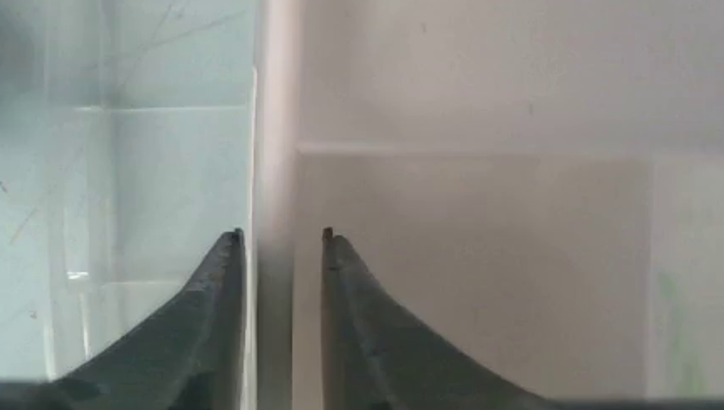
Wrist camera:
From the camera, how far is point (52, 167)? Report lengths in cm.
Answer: 33.5 centimeters
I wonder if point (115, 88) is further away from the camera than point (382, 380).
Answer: Yes
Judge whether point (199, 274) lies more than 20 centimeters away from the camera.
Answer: No
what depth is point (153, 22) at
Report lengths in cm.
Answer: 33.9 centimeters
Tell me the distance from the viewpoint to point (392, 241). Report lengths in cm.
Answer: 21.1 centimeters
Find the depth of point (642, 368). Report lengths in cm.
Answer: 22.9 centimeters
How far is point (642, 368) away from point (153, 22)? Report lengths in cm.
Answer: 25.5 centimeters
